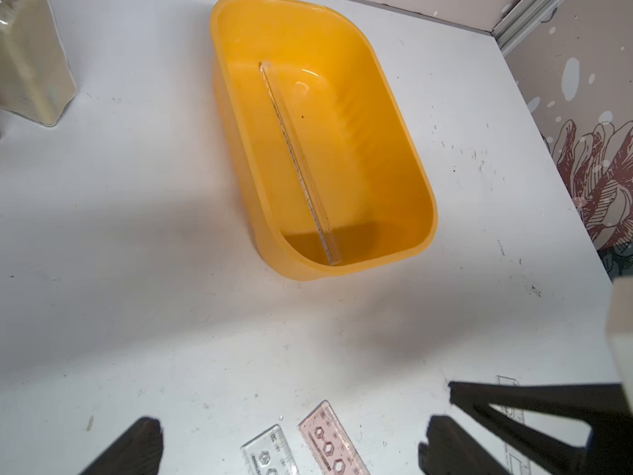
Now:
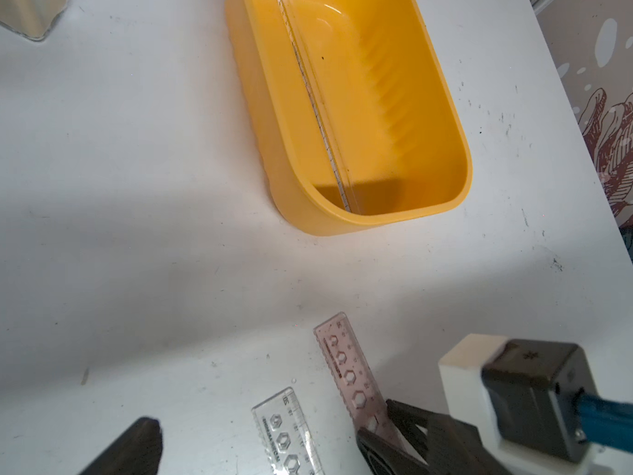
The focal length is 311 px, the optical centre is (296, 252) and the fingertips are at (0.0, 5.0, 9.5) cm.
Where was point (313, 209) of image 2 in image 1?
[290, 259]
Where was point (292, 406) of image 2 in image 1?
[279, 442]
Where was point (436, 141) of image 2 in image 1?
[406, 188]
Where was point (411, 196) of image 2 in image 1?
[386, 238]
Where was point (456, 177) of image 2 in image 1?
[423, 222]
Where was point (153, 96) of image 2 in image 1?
[149, 165]
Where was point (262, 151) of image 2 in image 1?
[247, 204]
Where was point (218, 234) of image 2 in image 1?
[208, 284]
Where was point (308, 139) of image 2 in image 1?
[287, 193]
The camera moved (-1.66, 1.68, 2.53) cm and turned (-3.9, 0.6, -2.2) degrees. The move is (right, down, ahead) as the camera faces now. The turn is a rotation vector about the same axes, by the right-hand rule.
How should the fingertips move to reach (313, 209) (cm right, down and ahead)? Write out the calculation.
In image 1: (290, 259)
Lens distortion: small, but non-square pixels can throw off triangulation
Depth ≈ 19.4 cm
Right of the camera ≈ 1.1 cm
Down from the camera ≈ -2.5 cm
Offset = (right, down, depth) − fingertips = (1.1, -2.5, 19.4) − (0.0, 5.0, 9.5) = (1.1, -7.5, 9.9) cm
Is that point where the fingertips would close? no
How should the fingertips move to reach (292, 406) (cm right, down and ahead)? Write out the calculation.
In image 1: (279, 442)
Lens distortion: small
Corrected for the turn = (279, 442) rotated by (3.9, -0.6, 2.2) degrees = (270, 413)
Parallax in x = 270 − 292 = -22 px
Pixels from centre = 270 − 296 = -26 px
Depth = (focal length × move right − pixels from centre × move ahead) / parallax = (311 × (-1.66) − (-26) × 2.53) / (-22) = (-516.26 − (-65.78)) / (-22) = -450.48 / (-22) = 20.5 cm
Right of the camera ≈ -0.2 cm
Down from the camera ≈ 9.5 cm
Offset = (right, down, depth) − fingertips = (-0.2, 9.5, 20.5) − (0.0, 5.0, 9.5) = (-0.2, 4.5, 11.0) cm
Is that point where the fingertips would close? no
